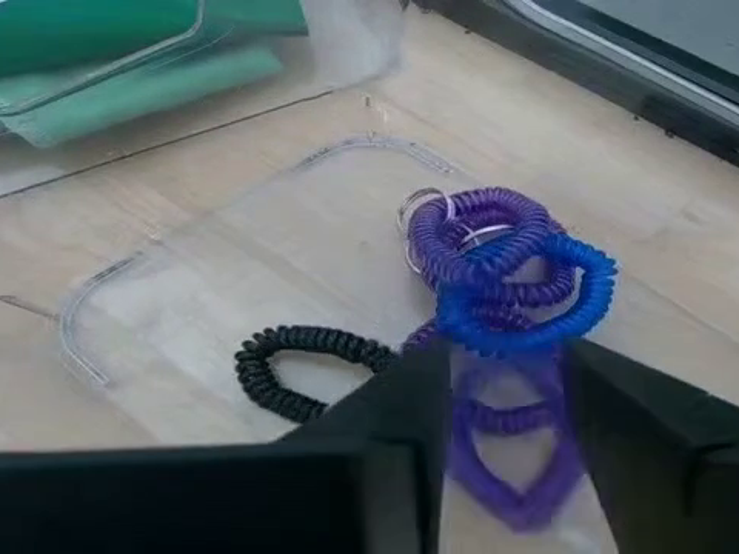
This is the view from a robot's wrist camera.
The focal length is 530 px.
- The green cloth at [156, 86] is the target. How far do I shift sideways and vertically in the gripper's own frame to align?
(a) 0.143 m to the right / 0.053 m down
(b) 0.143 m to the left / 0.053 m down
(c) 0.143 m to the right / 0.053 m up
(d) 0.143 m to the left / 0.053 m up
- d
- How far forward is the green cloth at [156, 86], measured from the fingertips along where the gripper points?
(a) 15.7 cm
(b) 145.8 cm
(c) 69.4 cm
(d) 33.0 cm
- a
